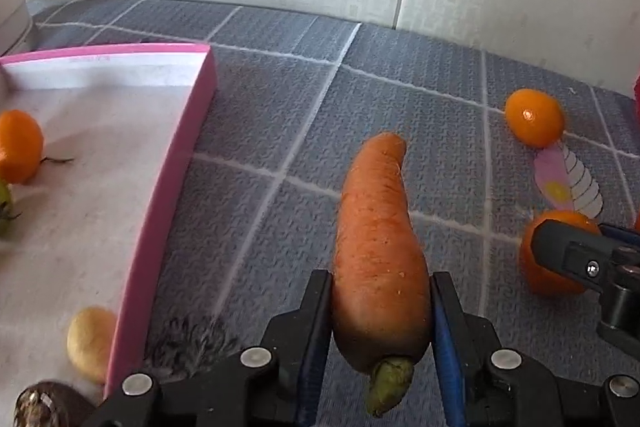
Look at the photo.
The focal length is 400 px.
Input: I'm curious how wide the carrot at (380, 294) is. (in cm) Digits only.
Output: 2.6
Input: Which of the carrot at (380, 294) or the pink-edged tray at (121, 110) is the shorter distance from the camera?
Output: carrot
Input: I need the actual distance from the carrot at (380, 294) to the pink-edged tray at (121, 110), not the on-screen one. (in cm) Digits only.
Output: 19.8
